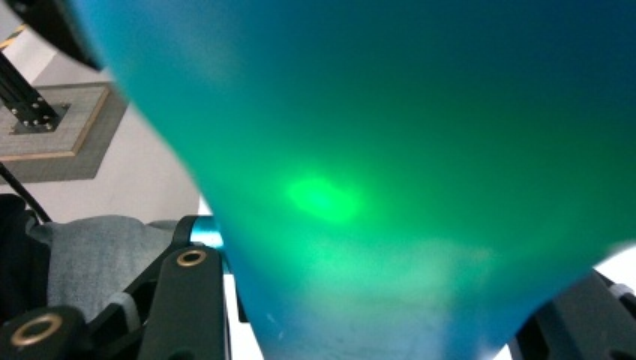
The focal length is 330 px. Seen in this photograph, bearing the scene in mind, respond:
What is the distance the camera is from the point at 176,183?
3.470 feet

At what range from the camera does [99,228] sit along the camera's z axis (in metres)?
0.322

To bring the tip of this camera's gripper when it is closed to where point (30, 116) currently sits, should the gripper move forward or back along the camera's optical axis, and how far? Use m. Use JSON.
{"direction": "forward", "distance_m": 1.038}

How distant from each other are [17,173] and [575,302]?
1.455 meters

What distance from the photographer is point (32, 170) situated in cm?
108.3

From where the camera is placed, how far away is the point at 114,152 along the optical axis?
114.4 cm

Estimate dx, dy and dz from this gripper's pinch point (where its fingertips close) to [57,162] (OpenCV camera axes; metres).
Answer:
(-0.892, -0.070, 0.989)

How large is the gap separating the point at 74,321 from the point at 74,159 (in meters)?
1.323

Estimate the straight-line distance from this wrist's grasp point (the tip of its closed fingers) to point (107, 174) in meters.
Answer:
1.194

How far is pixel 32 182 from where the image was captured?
105.0cm

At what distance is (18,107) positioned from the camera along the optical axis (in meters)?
1.118

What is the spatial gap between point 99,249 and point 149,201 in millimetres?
771

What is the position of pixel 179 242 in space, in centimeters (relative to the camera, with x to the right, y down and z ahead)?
(-3.6, 1.6, 8.6)

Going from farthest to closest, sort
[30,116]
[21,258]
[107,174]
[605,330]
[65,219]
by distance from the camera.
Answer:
[30,116] > [107,174] > [65,219] > [21,258] > [605,330]

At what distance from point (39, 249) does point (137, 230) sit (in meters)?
0.080

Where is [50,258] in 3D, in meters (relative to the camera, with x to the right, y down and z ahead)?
(-0.243, 0.071, 0.294)

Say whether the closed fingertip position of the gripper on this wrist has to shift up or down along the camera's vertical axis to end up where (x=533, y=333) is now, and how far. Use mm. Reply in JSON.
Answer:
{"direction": "down", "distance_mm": 22}

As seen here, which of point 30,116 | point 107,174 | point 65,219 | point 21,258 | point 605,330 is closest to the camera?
point 605,330

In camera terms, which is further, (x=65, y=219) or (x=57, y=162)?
(x=57, y=162)

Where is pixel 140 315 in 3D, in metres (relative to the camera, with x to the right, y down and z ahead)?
(-0.040, 0.030, 0.072)

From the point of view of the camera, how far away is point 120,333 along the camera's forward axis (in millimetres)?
67

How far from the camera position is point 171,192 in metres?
1.033

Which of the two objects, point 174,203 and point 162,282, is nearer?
point 162,282

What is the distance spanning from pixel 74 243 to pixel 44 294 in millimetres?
50

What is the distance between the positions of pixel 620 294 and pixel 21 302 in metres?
0.355

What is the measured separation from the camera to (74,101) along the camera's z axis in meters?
1.286

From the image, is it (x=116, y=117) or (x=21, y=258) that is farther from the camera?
(x=116, y=117)
